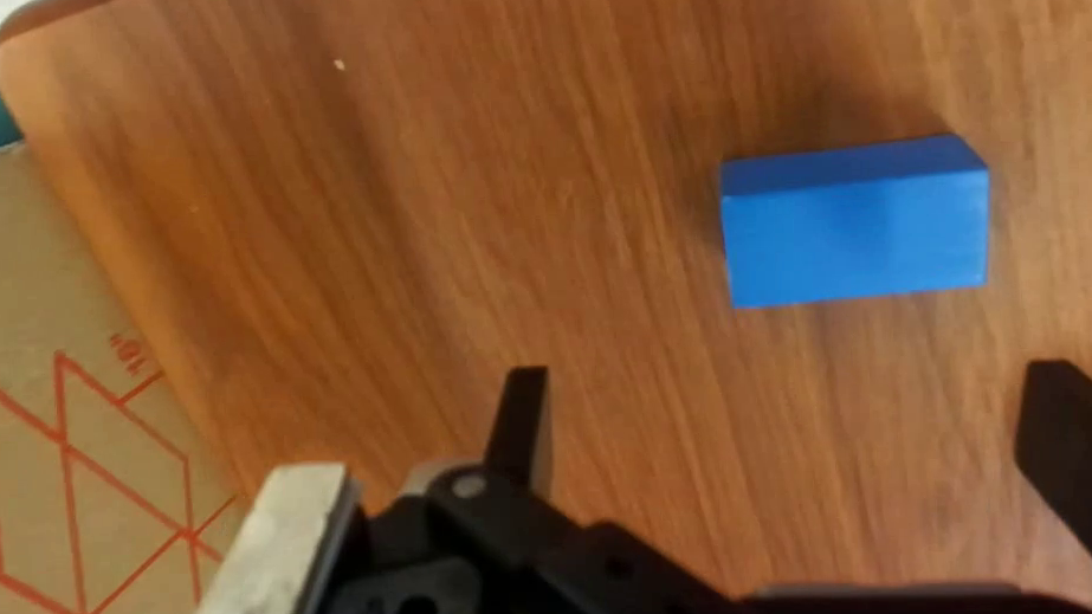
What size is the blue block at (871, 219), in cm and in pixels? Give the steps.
True size ≈ 5.8 cm
Edge pixels: (724, 233), (988, 208)
Apparent size = √((988 - 724)² + (233 - 208)²) = 265 px
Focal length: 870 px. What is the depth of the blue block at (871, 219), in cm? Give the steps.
Distance = focal length × true size / apparent size = 870 × 5.8 / 265 = 19.0 cm
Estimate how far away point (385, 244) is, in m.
0.24
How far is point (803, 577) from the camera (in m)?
0.28
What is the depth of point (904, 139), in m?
0.22
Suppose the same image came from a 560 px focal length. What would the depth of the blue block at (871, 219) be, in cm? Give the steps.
Distance = focal length × true size / apparent size = 560 × 5.8 / 265 = 12.3 cm
